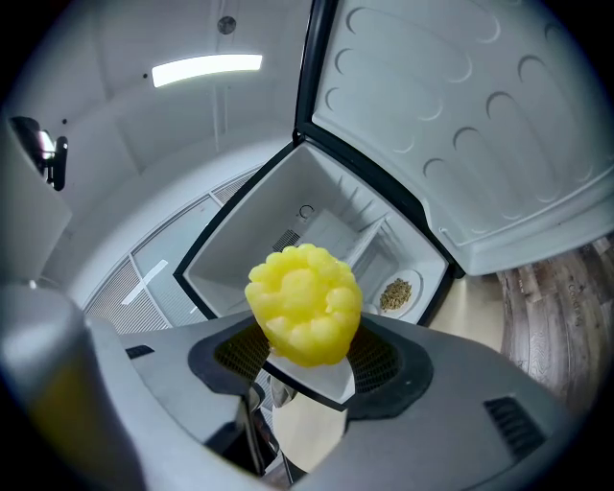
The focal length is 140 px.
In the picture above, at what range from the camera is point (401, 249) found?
0.334 metres

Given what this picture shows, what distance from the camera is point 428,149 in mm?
138

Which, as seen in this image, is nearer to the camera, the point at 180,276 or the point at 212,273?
the point at 180,276

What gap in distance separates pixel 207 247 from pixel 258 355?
0.243m

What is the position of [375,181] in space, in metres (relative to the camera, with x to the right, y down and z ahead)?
(0.117, -0.105, 0.228)

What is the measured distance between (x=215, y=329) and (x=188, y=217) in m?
1.788

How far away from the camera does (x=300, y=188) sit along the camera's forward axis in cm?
41.9

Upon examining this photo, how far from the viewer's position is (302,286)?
6.9 centimetres

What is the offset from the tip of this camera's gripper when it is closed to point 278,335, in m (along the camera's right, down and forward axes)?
(-0.007, -0.009, -0.045)

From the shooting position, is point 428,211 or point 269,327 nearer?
point 269,327

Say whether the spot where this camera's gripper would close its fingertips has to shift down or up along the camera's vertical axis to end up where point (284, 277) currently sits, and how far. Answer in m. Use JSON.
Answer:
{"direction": "up", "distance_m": 0.034}

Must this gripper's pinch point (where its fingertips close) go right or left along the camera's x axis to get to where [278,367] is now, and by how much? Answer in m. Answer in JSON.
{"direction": "left", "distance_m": 0.047}

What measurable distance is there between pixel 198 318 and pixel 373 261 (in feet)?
4.401

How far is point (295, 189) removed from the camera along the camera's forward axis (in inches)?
15.42

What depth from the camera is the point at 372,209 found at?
30.2cm

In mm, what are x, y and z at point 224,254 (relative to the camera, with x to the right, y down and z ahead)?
(-191, 29, 304)

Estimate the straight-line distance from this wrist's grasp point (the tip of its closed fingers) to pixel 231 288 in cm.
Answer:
29.4

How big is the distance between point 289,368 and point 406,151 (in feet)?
1.323

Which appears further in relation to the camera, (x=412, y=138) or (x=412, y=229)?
(x=412, y=229)

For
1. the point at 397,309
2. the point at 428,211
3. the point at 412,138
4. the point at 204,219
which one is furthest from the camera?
the point at 204,219

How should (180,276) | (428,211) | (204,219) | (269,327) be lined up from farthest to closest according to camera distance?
(204,219), (180,276), (428,211), (269,327)

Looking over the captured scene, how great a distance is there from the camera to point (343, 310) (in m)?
0.065

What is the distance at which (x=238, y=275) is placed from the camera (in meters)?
0.407

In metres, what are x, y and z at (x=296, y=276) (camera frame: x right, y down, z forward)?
(-0.006, 0.018, 0.073)

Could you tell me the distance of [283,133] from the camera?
2430 millimetres

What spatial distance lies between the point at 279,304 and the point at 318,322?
2.0cm

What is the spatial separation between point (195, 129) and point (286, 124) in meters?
1.784
